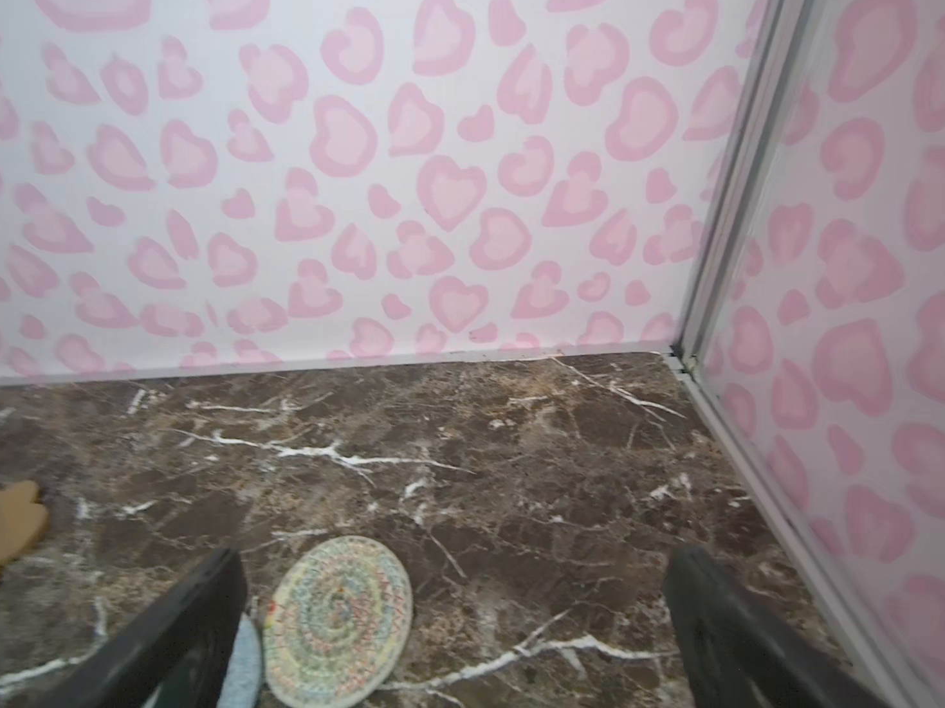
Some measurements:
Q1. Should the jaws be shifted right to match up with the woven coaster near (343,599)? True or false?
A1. false

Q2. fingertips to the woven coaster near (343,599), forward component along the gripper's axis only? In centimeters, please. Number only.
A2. 13.6

